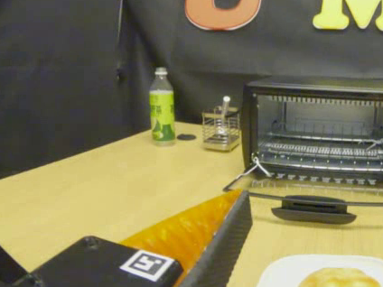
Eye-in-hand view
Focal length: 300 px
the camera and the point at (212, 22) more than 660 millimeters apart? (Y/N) Y
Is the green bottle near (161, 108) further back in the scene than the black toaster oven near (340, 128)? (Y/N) Y
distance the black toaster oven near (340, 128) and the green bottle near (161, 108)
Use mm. 424 millimeters
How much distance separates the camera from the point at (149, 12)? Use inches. 37.3 inches
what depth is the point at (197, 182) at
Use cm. 54.7 centimeters
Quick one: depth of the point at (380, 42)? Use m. 0.677 meters
